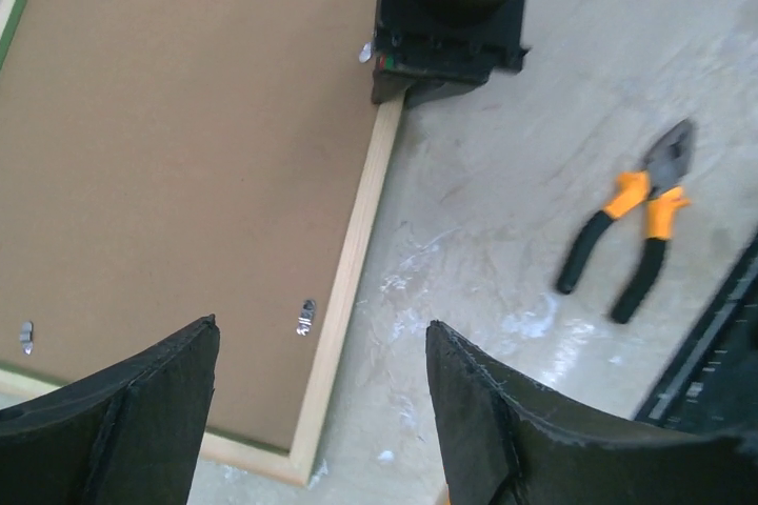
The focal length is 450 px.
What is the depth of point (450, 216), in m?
0.314
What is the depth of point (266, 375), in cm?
30.5
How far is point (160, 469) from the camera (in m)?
0.103
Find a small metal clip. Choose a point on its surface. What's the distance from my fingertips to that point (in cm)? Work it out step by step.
Where the fingertips would meet: pixel (322, 331), depth ≈ 14.8 cm
Small metal clip: pixel (307, 315), depth ≈ 31.0 cm
Ahead = object depth - fingertip depth = 31.0 - 14.8 = 16.2 cm
Right of the fingertips ≈ -1.9 cm
Down from the fingertips ≈ 1.6 cm
Distance = √(ahead² + right² + down²) = √(16.2² + (-1.9)² + 1.6²) = 16.4 cm
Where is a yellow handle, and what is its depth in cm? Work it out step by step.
Pixel: (663, 205)
Edge pixels: (650, 237), (678, 186)
Apparent size = √((678 - 650)² + (237 - 186)²) = 58 px
Physical size ≈ 3.7 cm
Depth = focal length · physical size / apparent size = 450 · 3.7 / 58 = 28.7 cm
